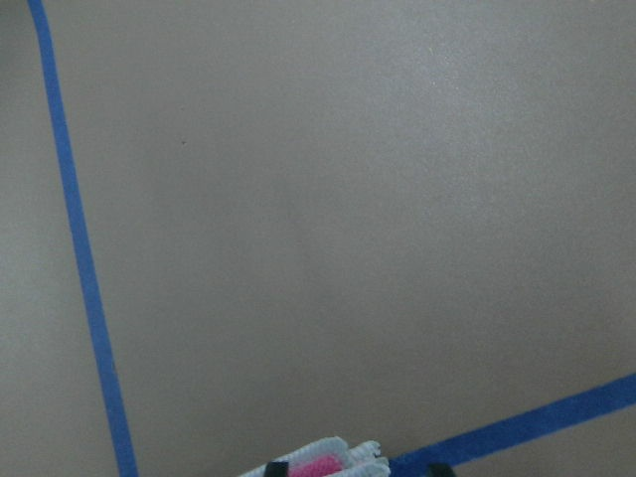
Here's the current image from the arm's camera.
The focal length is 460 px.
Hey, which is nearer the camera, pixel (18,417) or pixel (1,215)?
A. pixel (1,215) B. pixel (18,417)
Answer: B
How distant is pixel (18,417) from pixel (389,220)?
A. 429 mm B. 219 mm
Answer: B
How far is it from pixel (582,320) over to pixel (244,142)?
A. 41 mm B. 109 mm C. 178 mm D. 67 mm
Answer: C
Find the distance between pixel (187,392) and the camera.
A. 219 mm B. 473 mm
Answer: A
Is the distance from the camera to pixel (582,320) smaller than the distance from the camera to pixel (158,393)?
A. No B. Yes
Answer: B
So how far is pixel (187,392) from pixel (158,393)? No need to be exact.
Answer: 16 mm
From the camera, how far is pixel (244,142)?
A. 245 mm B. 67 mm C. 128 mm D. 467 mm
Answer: A
